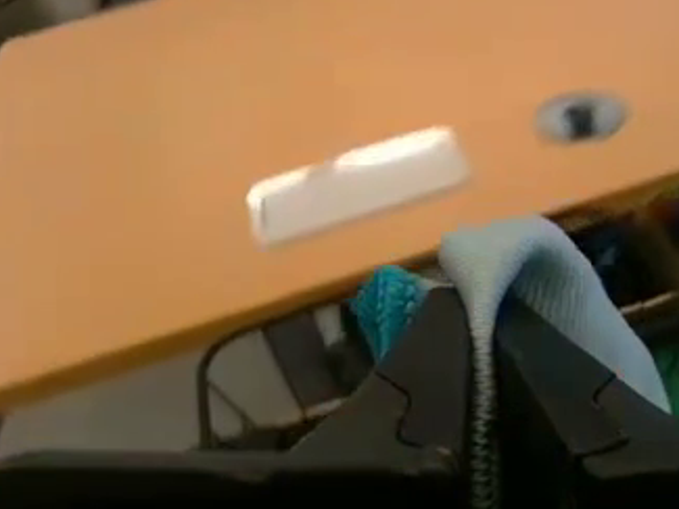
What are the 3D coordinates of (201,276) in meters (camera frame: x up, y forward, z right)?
(-0.017, 0.549, -0.108)

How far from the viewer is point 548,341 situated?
0.280 ft

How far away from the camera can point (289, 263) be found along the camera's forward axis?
533mm

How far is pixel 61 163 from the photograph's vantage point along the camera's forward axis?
2.472ft

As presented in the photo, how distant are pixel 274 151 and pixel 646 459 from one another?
0.618 metres

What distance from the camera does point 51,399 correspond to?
53.1 centimetres

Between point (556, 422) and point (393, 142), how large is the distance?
55.7cm

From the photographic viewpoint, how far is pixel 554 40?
672 mm

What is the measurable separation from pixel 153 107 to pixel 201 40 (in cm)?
16.6

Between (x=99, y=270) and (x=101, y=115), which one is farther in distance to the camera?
(x=101, y=115)

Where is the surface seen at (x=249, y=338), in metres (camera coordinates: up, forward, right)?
(-0.064, 0.529, -0.067)

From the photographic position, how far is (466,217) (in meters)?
0.517

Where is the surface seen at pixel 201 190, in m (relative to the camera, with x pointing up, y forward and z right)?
(0.060, 0.641, -0.127)

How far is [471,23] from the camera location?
0.745m

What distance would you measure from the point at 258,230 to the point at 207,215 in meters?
0.061

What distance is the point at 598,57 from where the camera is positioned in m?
0.629

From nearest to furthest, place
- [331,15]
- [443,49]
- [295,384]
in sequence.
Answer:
[295,384] → [443,49] → [331,15]

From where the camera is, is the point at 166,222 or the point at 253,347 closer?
the point at 253,347

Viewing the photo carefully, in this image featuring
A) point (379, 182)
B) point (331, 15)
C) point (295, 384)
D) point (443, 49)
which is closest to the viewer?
point (295, 384)

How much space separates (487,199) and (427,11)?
1.215 feet

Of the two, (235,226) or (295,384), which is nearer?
(295,384)

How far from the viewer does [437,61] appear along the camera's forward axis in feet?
2.300

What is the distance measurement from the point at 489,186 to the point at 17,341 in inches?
15.37
